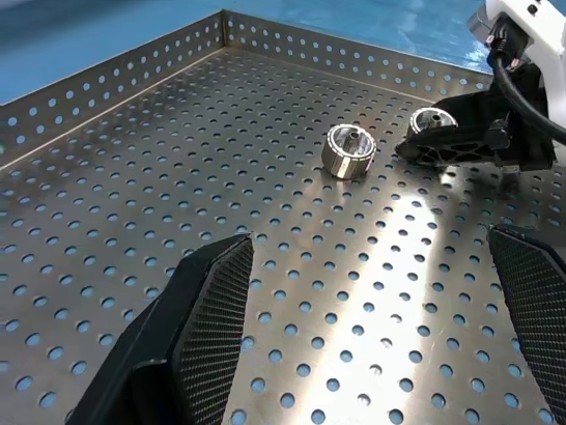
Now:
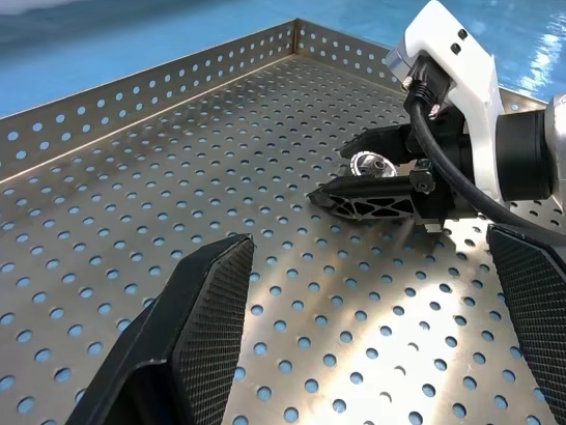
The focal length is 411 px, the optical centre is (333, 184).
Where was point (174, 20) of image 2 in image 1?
[95, 23]
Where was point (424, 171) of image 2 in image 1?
moved
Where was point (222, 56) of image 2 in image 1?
[146, 57]
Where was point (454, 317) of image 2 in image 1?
[402, 296]
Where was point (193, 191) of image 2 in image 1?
[125, 202]
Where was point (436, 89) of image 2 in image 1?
moved
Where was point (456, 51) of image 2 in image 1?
moved
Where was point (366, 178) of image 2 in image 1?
moved
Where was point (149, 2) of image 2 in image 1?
[66, 7]
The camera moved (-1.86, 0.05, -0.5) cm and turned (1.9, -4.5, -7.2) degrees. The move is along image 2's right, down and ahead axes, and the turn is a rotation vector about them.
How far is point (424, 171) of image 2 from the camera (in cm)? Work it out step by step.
In image 1: it moved, so can't triangulate
Estimated depth: about 20.8 cm
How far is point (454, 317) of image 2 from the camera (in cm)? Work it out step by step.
In image 1: (402, 296)
Lens distortion: small
With the camera's turn undone = (402, 296) rotated by (-1.9, 4.5, 7.2) degrees = (421, 323)
Parallax in x = 421 - 454 = -33 px
Pixels from centre = 421 - 333 = 88 px
Depth = (focal length * move right - pixels from centre * move ahead) / parallax = (411 * (-1.86) - 88 * (-0.5)) / (-33) = (-764.46 - (-44)) / (-33) = -720.46 / (-33) = 21.8 cm
